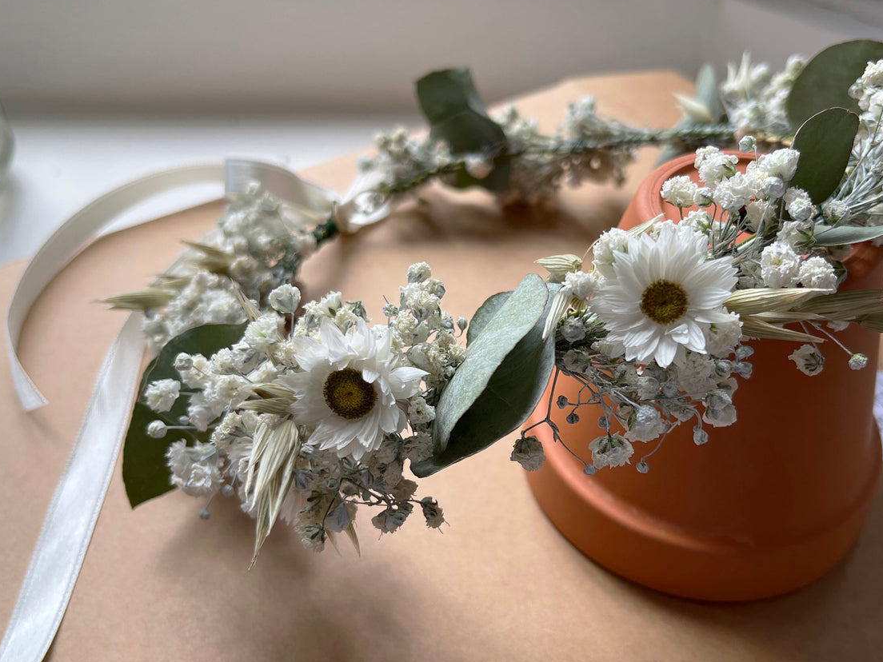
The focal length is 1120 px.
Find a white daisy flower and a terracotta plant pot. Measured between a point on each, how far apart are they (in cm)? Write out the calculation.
White daisy flower: pixel (664, 296), depth ≈ 22.4 cm
Terracotta plant pot: pixel (733, 477), depth ≈ 27.3 cm
Difference in the image plane ≈ 4.7 cm
Depth difference = 27.3 - 22.4 = 4.9 cm
Total distance = √(difference in the image plane² + depth difference²) = √(4.7² + 4.9²) = 6.8 cm
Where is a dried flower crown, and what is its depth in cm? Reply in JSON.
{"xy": [581, 319], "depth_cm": 23.6}
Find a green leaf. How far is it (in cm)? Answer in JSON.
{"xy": [495, 380], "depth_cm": 23.4}
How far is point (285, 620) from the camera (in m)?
0.289
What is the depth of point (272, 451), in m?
0.227
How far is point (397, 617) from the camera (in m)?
0.291
